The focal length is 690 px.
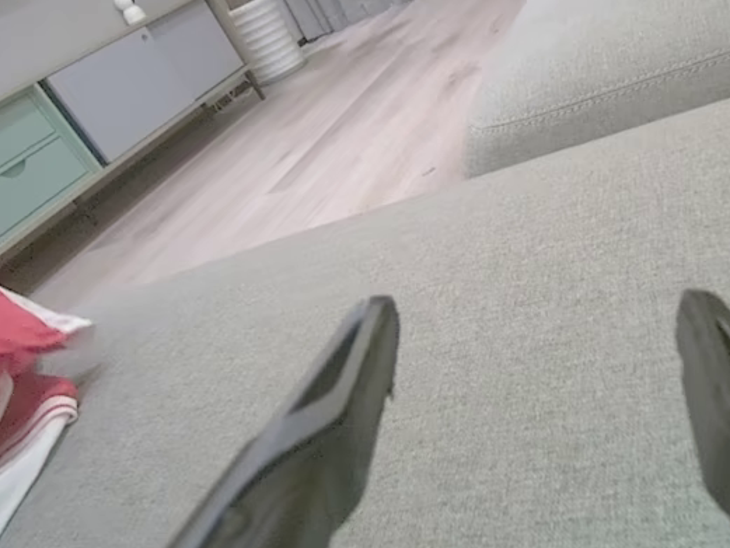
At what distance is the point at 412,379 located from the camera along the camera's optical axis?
9.71 inches

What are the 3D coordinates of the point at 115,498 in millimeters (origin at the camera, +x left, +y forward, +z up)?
(92, 291, -85)

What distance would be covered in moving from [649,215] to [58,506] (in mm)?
264

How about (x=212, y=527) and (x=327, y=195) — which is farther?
(x=327, y=195)

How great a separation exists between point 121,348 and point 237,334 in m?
0.10

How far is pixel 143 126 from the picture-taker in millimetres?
2711

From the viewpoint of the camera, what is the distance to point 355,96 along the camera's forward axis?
2.52 metres

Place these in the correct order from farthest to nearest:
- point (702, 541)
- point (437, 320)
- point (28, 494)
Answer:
point (28, 494) → point (437, 320) → point (702, 541)

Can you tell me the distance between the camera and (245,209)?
1.97 meters

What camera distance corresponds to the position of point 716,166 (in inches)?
10.31

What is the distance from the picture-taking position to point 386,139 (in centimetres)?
190.7

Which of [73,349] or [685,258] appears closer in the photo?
[685,258]

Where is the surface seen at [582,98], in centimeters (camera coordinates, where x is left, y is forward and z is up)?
(-17.5, 54.1, 14.4)

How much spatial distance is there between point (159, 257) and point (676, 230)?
187.2cm

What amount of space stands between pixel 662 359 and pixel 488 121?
44.3 cm

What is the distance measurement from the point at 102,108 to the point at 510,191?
2.47 metres

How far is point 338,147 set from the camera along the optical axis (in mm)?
2052

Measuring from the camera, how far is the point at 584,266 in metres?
0.25

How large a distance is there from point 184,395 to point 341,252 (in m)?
0.11

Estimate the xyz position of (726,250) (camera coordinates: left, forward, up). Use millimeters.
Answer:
(-119, 211, 8)

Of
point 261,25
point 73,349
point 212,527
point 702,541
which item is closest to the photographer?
point 212,527

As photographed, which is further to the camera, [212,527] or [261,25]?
[261,25]

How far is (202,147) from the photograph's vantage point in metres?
2.98
